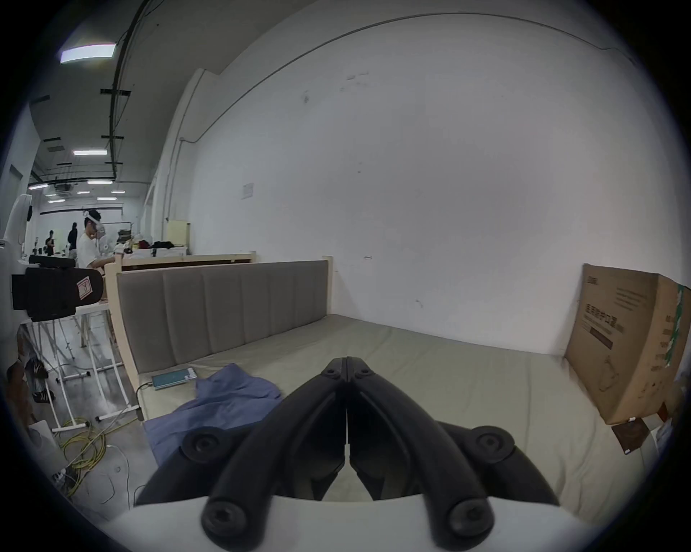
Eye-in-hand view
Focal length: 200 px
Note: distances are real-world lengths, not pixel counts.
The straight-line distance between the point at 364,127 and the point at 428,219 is 78 cm.
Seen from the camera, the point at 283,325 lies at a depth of 101 cm.
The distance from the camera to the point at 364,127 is 114 cm.
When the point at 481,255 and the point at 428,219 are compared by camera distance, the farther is the point at 428,219.
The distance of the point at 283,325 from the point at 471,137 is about 145 cm.
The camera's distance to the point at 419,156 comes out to 98 cm.
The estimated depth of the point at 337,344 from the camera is 91 cm.
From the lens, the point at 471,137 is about 81 cm away.
